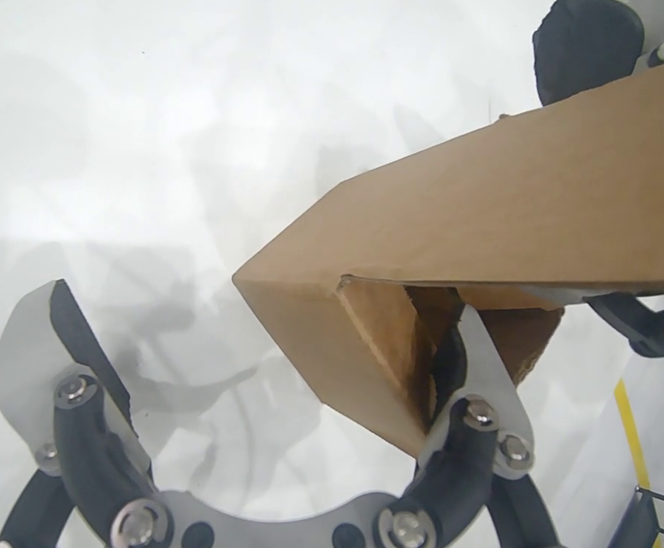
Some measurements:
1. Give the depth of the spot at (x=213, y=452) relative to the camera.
5.5 inches
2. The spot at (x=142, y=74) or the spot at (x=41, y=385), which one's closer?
The spot at (x=41, y=385)
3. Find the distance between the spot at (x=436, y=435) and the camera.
3.2 inches
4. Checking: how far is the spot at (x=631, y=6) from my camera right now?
5.5 inches
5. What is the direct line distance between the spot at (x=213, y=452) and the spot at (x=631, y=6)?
9.4 inches
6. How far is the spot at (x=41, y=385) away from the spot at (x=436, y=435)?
3.5 inches
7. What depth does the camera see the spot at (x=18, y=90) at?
4.1 inches
